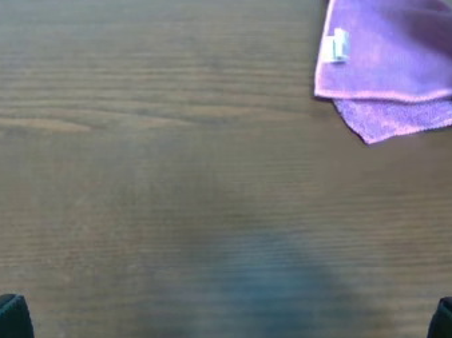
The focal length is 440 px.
Is it more than 0.1 m in a straight line from the gripper's fingertips to the mauve cloth at pixel 400,90?
(A) Yes (B) No
(A) Yes

Would moving the gripper left take it away from the small white tag at pixel 334,44?
(A) Yes (B) No
(A) Yes

